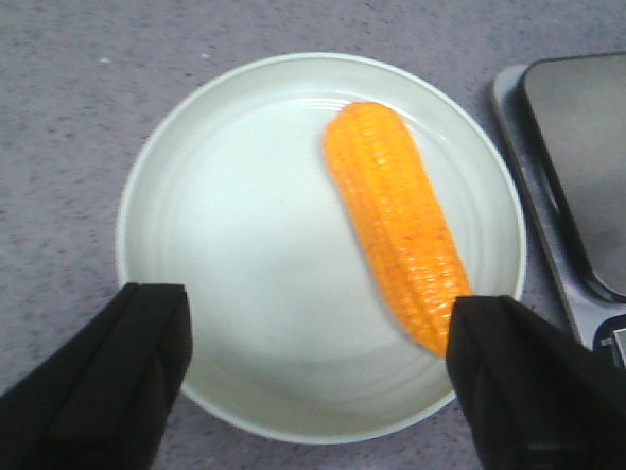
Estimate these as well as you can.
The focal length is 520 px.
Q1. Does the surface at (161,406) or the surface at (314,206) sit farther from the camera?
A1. the surface at (314,206)

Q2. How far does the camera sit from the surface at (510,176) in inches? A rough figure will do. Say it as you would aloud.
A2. twelve inches

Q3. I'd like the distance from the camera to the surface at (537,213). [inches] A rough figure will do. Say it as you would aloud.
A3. eleven inches

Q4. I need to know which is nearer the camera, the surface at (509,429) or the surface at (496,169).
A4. the surface at (509,429)

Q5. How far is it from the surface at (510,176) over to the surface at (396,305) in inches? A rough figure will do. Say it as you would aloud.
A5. five inches

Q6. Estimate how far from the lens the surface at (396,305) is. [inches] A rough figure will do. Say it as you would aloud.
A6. ten inches

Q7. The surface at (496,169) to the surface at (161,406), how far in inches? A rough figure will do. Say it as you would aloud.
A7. nine inches

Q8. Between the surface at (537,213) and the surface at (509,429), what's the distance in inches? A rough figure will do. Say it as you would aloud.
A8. nine inches

